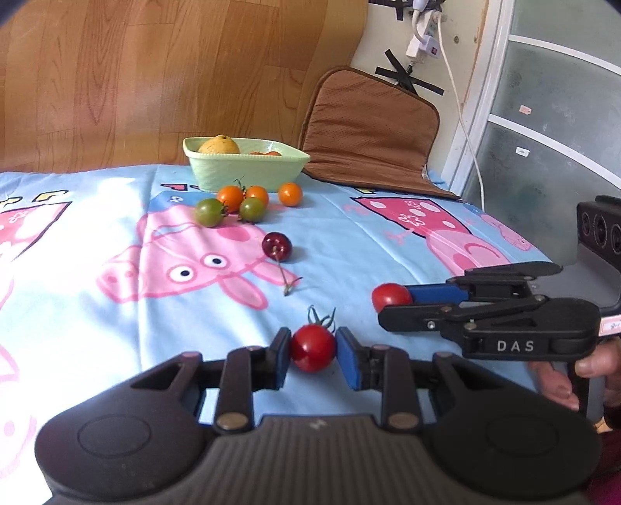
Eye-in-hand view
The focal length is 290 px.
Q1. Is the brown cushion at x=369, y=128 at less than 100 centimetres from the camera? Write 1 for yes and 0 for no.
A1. 1

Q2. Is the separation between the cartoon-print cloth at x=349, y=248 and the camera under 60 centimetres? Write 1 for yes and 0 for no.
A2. 1

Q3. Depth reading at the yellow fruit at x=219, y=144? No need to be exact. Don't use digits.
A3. thirty-seven centimetres

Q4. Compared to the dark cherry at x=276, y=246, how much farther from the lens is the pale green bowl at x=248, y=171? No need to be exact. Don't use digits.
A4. eleven centimetres

